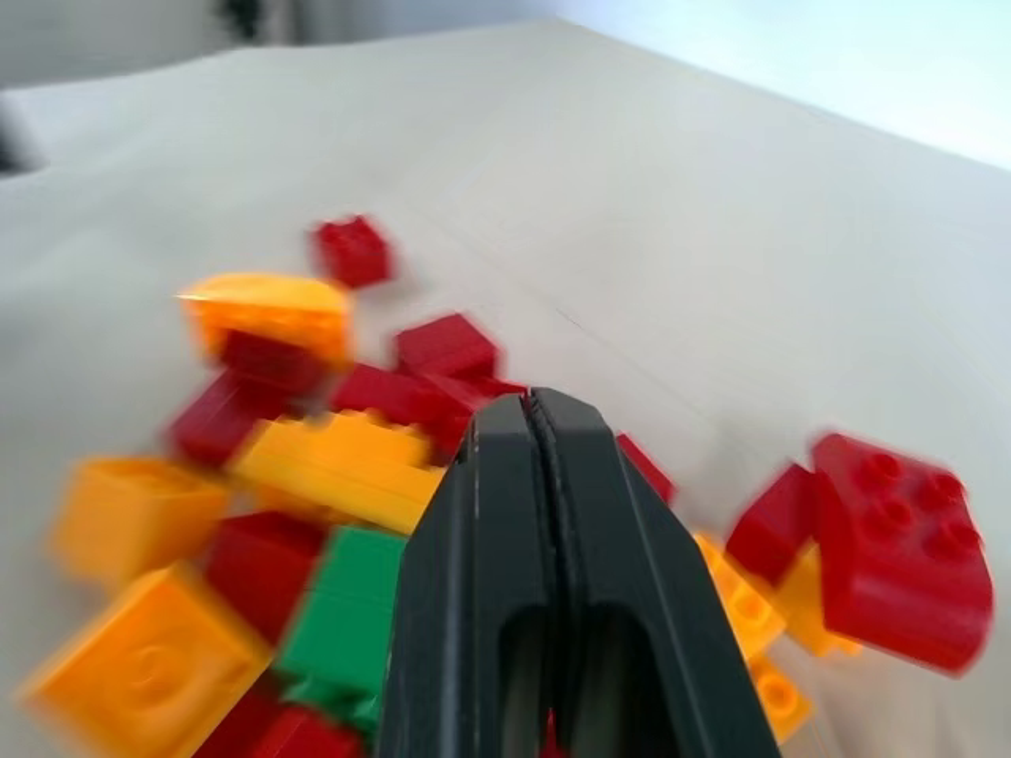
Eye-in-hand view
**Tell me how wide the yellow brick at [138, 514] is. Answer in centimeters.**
3.6 cm

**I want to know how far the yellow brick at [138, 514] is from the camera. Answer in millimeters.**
156 mm

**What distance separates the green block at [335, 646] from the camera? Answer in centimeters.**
12.8 cm

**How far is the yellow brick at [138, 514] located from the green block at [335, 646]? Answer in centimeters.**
6.7 cm

